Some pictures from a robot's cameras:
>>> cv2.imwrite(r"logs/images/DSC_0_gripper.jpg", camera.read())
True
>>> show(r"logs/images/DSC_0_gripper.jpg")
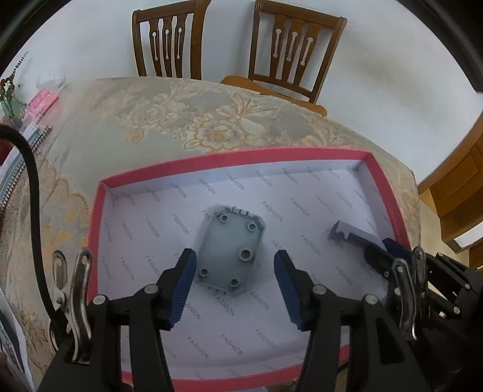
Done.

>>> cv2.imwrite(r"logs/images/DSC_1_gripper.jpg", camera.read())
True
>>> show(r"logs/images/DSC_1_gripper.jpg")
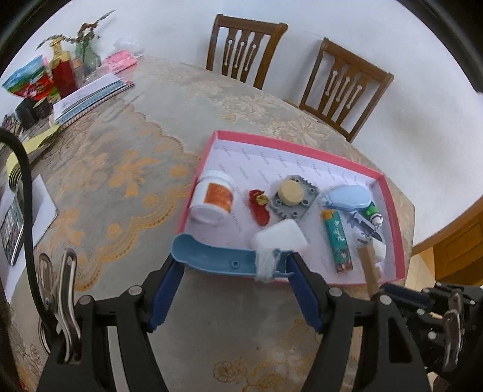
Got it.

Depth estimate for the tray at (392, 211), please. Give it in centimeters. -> Roughly 20.2 cm
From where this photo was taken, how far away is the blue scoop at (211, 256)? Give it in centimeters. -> Roughly 10.9 cm
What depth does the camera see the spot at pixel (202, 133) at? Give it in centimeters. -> Roughly 27.6 cm
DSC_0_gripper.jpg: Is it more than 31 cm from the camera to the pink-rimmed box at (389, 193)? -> No
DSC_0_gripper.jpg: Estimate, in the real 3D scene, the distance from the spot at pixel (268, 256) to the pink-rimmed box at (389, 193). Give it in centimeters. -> Roughly 14.1 cm
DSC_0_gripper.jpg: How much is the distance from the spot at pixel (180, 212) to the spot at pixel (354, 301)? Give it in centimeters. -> Roughly 14.6 cm
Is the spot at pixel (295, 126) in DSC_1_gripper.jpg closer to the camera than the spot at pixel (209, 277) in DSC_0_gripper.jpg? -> No
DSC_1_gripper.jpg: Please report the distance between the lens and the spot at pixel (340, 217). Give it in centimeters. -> Roughly 20.7 cm
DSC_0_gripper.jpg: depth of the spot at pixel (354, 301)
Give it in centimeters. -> Roughly 6.7 cm
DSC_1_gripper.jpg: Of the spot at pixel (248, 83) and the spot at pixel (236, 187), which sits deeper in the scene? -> The spot at pixel (248, 83)
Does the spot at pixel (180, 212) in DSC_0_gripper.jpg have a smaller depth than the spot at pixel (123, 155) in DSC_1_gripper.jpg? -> Yes
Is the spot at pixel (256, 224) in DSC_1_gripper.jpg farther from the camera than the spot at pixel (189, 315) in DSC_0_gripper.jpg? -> Yes
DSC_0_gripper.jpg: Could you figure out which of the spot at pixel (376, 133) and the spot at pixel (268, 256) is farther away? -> The spot at pixel (376, 133)
